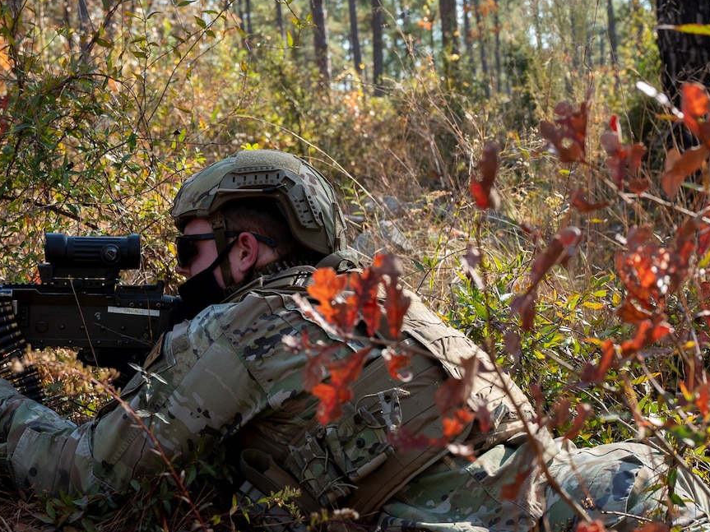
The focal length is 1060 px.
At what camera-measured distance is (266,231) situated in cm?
342

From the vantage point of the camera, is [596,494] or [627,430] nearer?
[596,494]

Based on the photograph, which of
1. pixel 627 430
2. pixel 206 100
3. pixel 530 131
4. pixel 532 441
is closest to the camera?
pixel 532 441

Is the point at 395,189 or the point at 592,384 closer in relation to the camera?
the point at 592,384

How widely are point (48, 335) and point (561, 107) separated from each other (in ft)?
8.00

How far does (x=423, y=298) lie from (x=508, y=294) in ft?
1.78

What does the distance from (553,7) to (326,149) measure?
3658 mm

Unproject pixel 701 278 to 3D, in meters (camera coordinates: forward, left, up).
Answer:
(2.35, -0.73, -0.03)

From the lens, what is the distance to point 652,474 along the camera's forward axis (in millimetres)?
3059

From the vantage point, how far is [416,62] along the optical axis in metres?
6.84

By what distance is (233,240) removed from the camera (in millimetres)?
3382

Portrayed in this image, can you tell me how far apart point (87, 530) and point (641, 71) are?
7467mm

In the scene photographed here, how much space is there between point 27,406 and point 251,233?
3.06 feet

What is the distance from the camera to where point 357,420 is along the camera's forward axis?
300cm

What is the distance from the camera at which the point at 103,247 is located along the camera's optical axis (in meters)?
3.58

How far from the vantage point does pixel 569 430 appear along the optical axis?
186cm

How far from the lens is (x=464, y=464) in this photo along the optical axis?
3.03 metres

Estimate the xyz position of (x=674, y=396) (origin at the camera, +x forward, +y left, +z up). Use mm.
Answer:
(4021, -1158, -485)

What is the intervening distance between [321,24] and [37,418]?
2139cm

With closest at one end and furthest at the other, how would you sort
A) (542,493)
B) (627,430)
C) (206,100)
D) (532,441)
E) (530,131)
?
(532,441), (542,493), (627,430), (530,131), (206,100)

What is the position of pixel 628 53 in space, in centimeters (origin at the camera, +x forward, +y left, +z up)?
(1444, -348, 272)

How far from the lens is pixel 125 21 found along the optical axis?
19.8 ft

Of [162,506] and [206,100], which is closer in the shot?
[162,506]
